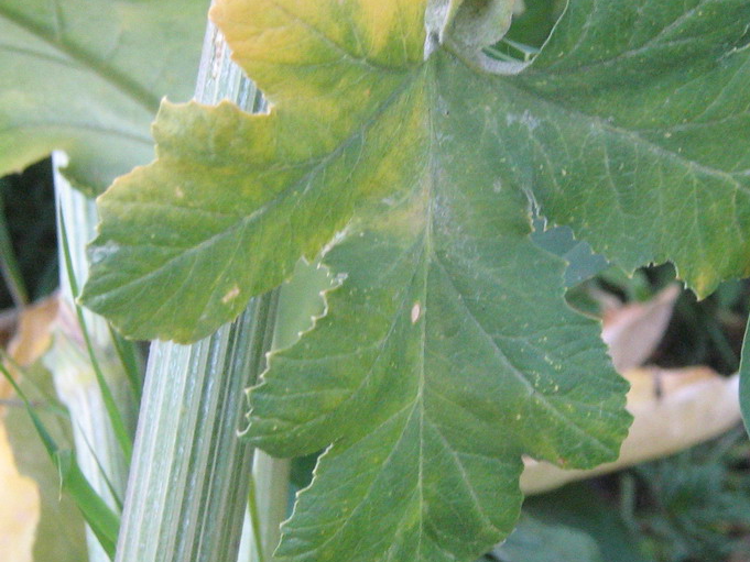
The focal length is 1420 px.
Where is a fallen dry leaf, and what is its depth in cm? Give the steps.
Location: (656, 420)
Endpoints: (522, 488), (738, 378)
Span in pixels = sqrt((738 - 522)**2 + (488 - 378)**2) = 242 px
True span ~ 5.3 cm
Depth = focal length * true span / span in pixels = 1420 * 5.3 / 242 = 31.1 cm
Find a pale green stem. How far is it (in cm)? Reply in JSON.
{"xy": [84, 382], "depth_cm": 25.5}
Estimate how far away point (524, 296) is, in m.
0.193
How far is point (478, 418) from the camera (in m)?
0.194
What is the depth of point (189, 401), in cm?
19.6
